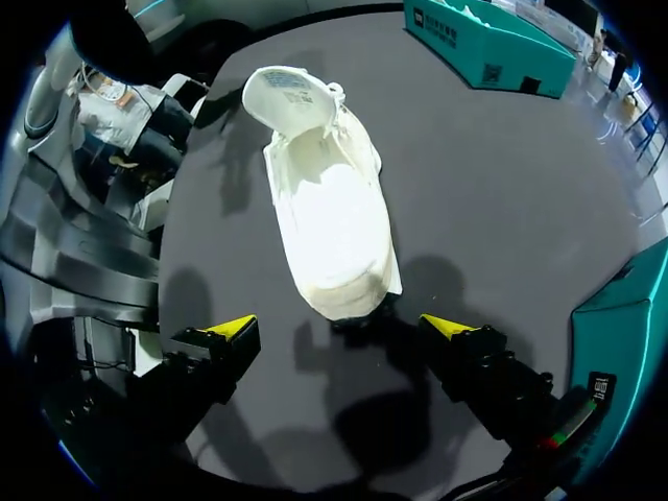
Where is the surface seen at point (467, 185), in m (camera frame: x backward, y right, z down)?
(-0.229, 0.159, -0.068)

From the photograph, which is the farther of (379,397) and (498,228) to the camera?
(498,228)

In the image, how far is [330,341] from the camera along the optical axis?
0.700ft

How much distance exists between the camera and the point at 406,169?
0.828 ft

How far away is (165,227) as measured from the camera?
0.33 m

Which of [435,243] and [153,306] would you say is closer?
[435,243]

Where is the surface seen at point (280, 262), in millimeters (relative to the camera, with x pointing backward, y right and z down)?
(-252, -65, 25)

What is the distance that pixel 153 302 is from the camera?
52.5cm

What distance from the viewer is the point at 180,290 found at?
27.6 cm

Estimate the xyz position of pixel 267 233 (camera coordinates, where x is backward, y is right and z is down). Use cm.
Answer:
(-26.8, -8.5, -1.0)

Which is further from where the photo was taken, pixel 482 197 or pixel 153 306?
pixel 153 306

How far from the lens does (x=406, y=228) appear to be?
23.1 cm

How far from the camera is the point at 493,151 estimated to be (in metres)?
0.23

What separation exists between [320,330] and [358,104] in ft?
1.08

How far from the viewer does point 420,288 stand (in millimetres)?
210

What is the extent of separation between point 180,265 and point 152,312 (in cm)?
49.5

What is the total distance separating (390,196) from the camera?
0.25 metres

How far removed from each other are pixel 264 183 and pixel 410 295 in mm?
239

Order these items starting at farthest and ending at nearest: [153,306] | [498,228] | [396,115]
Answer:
[153,306]
[396,115]
[498,228]

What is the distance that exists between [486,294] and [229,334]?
233mm

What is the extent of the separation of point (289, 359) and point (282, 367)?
0.049 ft

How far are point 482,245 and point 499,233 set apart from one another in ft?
0.10

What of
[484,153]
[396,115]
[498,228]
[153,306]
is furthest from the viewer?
[153,306]
